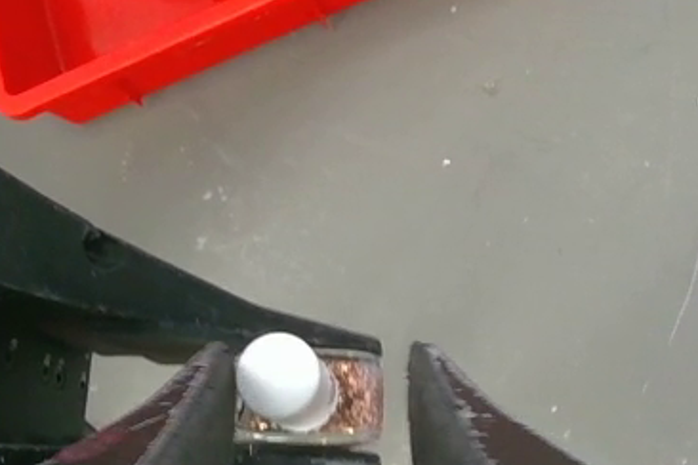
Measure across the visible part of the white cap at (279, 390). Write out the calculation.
Real size ~ 1.5 cm
Opposite edges: (256, 414), (316, 354)
Size in pixels = sqrt((316 - 256)**2 + (414 - 354)**2) = 85 px
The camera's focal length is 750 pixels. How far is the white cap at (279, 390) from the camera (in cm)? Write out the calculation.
Distance = focal length * real size / size in pixels = 750 * 1.5 / 85 = 13.2 cm
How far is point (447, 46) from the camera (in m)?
0.503
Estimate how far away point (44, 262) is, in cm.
13.6
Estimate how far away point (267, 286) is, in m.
0.505
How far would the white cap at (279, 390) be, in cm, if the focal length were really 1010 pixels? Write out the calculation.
Distance = focal length * real size / size in pixels = 1010 * 1.5 / 85 = 17.8 cm
